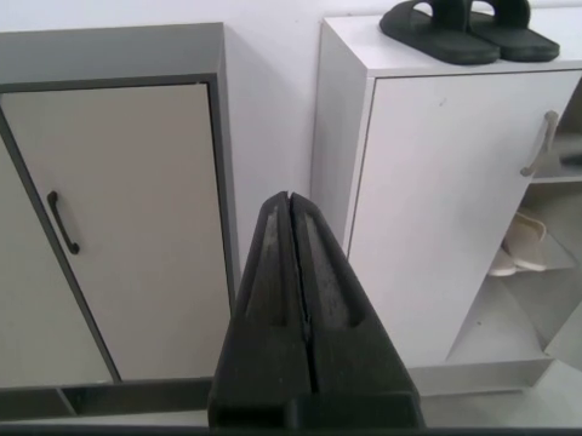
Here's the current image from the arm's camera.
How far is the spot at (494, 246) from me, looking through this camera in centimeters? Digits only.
73.0
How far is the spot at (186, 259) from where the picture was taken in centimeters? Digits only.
63.7
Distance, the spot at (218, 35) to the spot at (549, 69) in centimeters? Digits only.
46.5
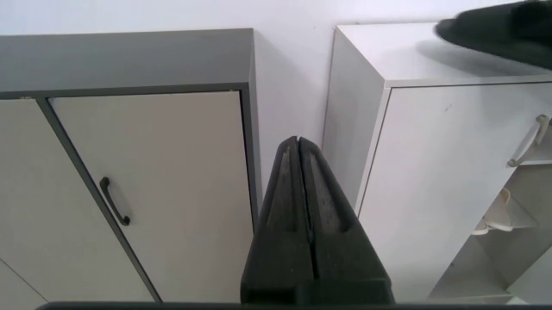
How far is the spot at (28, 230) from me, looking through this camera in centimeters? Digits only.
53.0
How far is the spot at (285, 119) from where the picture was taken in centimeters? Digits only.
76.7
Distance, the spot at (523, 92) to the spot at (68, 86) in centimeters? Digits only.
63.9
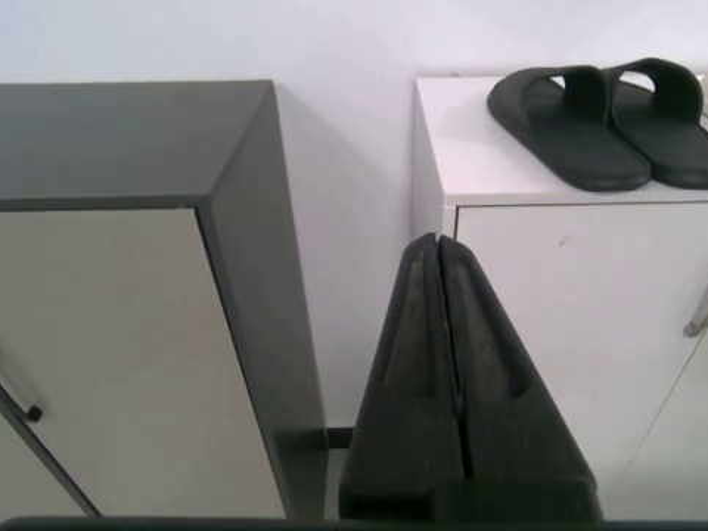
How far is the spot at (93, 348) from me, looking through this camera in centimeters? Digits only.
48.5
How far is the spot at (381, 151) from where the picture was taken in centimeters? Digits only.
68.3
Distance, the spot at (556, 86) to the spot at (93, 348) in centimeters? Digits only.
55.1
